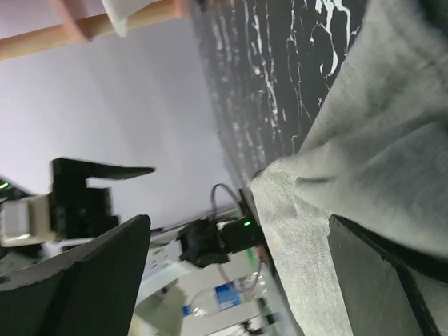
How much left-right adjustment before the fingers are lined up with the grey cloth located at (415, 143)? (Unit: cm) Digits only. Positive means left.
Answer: -5.3
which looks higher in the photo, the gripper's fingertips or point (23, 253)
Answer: the gripper's fingertips
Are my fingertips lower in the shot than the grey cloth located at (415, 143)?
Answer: yes
